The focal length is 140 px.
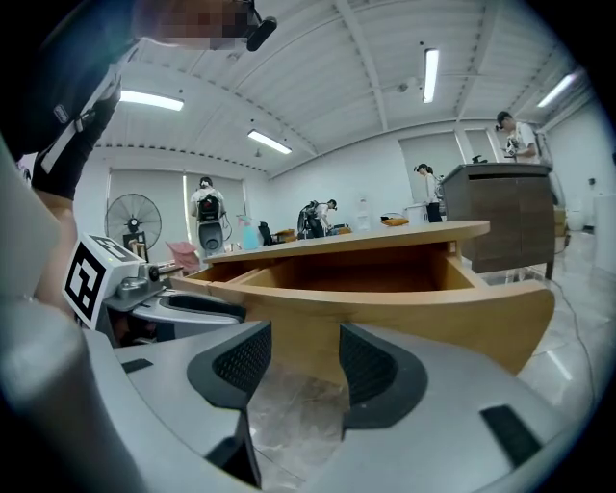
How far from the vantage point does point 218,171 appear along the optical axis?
3.072 meters

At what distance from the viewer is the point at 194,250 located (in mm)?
2371

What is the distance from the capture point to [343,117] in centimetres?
230.2

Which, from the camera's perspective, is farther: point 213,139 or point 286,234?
point 286,234

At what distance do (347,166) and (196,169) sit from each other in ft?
11.800

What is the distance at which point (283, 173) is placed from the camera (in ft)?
13.727

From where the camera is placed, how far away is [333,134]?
2.836 meters

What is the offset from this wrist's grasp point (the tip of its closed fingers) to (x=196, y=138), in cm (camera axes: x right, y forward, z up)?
(-211.6, 190.2, 222.8)

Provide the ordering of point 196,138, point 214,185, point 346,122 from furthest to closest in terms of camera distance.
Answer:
1. point 214,185
2. point 346,122
3. point 196,138

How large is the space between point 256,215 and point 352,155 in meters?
3.043

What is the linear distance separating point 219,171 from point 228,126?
1329 millimetres

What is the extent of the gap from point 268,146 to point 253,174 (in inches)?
45.69

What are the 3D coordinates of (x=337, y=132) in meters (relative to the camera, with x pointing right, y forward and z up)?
(0.725, 2.770, 2.701)

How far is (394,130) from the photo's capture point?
250.8cm

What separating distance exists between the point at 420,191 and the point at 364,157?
1500 millimetres

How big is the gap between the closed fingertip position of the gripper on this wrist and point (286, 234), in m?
4.189

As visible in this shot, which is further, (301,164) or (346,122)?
(301,164)

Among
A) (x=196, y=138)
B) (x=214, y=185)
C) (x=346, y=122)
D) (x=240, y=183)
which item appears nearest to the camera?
(x=196, y=138)

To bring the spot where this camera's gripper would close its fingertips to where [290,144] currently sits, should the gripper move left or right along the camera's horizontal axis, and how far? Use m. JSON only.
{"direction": "left", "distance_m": 0.374}

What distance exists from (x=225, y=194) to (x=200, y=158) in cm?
108.3

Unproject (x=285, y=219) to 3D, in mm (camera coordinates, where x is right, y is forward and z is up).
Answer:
(-631, 4385, 942)

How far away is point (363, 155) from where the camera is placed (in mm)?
2992

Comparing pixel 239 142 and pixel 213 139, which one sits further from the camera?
pixel 239 142

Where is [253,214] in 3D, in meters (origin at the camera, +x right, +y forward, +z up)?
(-1.496, 3.960, 1.014)

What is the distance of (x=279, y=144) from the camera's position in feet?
8.289

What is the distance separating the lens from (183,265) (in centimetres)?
197.7
